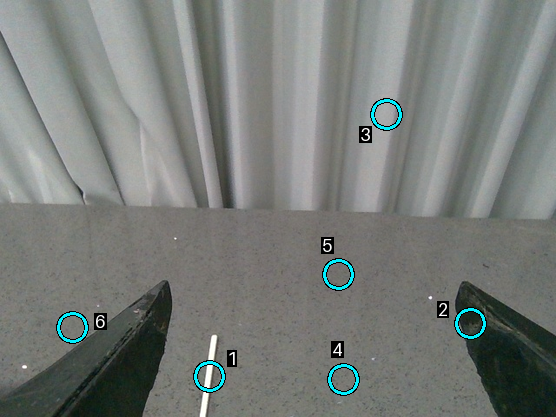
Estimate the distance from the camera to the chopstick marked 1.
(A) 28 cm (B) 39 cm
(B) 39 cm
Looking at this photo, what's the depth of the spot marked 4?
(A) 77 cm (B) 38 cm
(B) 38 cm
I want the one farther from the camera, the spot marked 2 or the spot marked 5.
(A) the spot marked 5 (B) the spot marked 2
(A) the spot marked 5
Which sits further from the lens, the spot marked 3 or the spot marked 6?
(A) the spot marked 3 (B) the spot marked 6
(A) the spot marked 3
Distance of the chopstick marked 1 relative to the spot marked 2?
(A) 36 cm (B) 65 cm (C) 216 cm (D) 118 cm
(A) 36 cm
